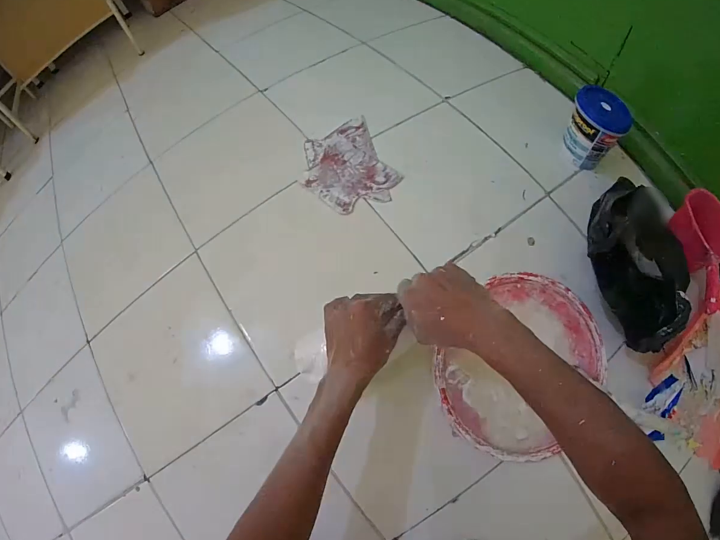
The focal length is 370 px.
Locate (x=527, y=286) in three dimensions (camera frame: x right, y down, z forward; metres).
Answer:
(0.272, 0.020, 0.560)

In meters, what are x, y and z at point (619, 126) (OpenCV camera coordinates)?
(0.477, -0.284, 0.529)

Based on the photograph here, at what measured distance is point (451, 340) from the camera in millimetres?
368

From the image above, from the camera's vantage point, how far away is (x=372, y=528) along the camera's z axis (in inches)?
17.63

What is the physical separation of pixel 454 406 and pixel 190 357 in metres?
0.42

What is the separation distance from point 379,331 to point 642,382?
1.589 feet

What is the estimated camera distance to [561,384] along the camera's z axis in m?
0.30

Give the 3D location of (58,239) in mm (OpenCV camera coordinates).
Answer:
(-731, -104, 686)

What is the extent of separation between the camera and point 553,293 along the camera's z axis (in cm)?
55.1

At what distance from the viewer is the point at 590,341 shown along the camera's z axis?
52.2cm

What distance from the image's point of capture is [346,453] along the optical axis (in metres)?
0.50

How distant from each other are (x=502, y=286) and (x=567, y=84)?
0.57 meters

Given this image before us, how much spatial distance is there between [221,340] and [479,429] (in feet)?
1.40

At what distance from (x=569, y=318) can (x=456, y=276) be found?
0.29 m

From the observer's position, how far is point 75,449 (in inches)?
19.57

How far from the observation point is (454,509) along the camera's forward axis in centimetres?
45.4

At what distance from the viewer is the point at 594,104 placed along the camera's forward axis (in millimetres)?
537

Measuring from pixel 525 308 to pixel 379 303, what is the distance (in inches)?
10.78
